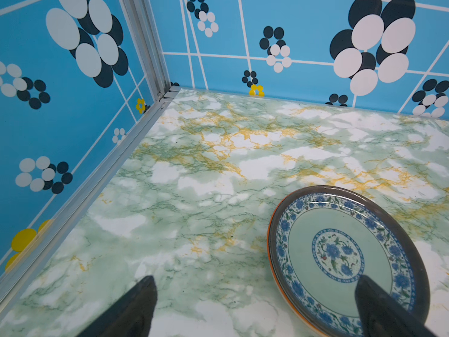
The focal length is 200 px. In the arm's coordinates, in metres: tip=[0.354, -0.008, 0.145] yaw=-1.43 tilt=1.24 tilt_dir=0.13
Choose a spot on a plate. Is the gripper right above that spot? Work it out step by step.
Plate: pixel (335, 239)
Spot straight below the gripper: (245, 335)
Offset right in the picture ≈ 0.098 m
Offset up in the picture ≈ 0.077 m
Picture right, in the arm's axes = (cos(yaw), sin(yaw)) = (cos(-1.43), sin(-1.43)) = (0.140, -0.990)
Picture up, in the arm's axes = (-sin(yaw), cos(yaw)) = (0.990, 0.140)
Move = offset right × picture right + offset up × picture up = 0.098 × (0.140, -0.990) + 0.077 × (0.990, 0.140) = (0.090, -0.086) m
New position = tip + move = (0.354, -0.008) + (0.090, -0.086) = (0.444, -0.094) m
Distance to move = √(0.090² + (-0.086)²) = 0.124 m
Lined up (within 0.02 m)? 0.124 ≥ 0.02, so no
